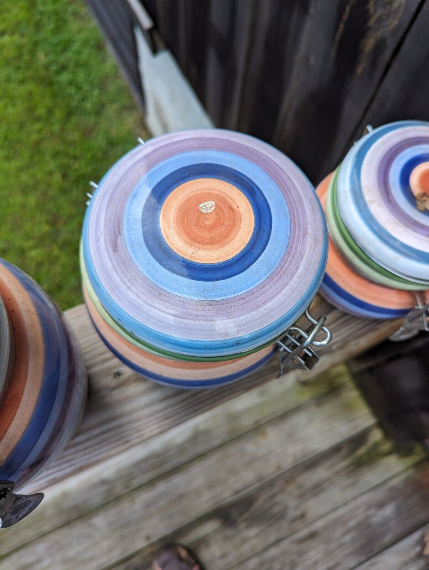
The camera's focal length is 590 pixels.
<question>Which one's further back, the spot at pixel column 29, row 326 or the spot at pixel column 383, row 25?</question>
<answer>the spot at pixel column 383, row 25</answer>
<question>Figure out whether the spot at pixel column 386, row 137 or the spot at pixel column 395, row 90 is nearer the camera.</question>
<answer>the spot at pixel column 386, row 137</answer>
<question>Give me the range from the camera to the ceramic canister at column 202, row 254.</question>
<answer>271 mm</answer>
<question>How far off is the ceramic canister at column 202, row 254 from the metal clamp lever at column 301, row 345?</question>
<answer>71 mm</answer>
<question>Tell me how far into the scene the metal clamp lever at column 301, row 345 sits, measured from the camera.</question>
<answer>295 mm</answer>
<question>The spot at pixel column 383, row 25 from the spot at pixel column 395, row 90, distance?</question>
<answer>41 mm</answer>
